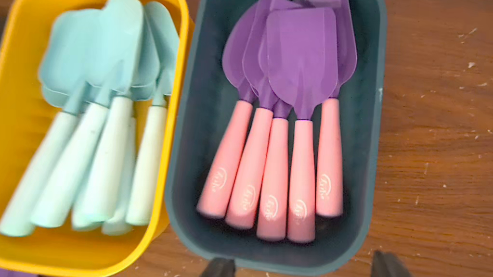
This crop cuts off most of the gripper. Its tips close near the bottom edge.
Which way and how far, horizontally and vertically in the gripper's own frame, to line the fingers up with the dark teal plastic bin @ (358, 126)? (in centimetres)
The gripper should go 6.1 cm to the right and 7.9 cm down.
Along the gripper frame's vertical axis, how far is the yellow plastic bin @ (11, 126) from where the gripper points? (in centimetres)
The gripper's vertical error to the yellow plastic bin @ (11, 126), expressed in its own frame, is 7.4 cm down.
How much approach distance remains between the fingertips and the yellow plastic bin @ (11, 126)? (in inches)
7.5 in from the fingertips.
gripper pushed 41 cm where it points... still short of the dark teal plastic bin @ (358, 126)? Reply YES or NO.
NO
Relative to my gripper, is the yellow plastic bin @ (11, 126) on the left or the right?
The yellow plastic bin @ (11, 126)? left.
